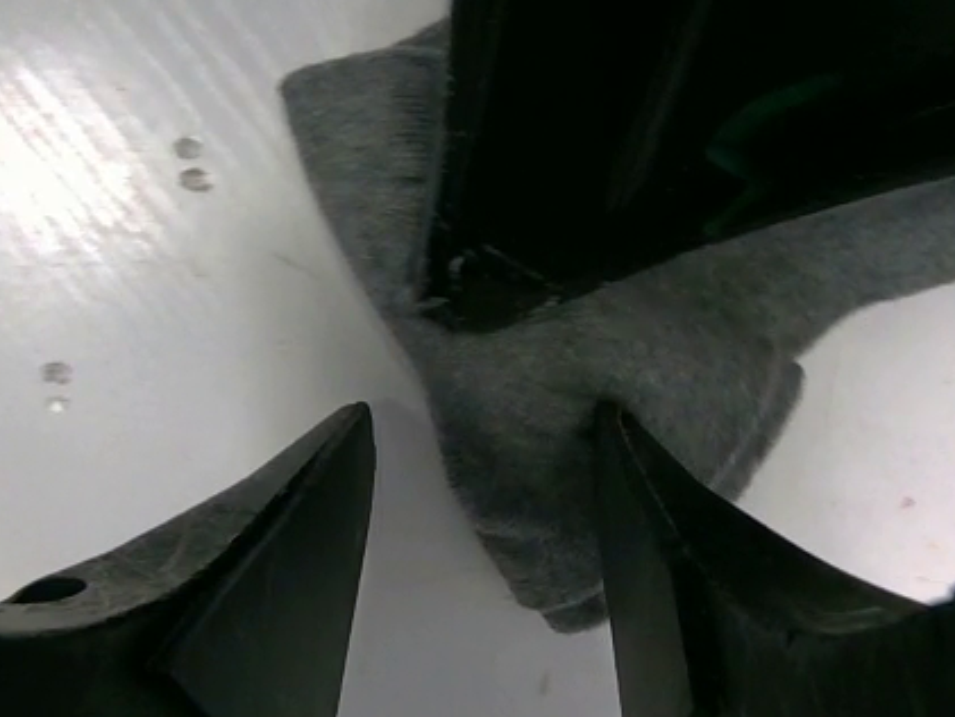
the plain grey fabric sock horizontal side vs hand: right
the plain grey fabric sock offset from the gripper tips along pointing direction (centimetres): 1.9
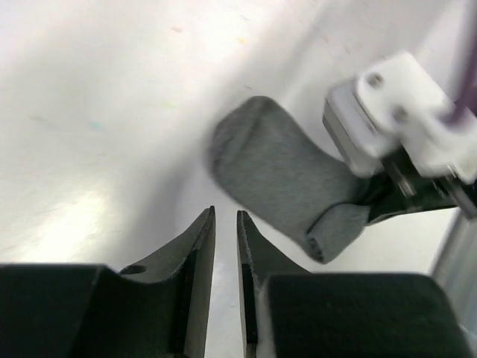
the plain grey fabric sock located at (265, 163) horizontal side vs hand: right
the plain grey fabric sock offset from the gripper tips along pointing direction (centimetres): 9.4
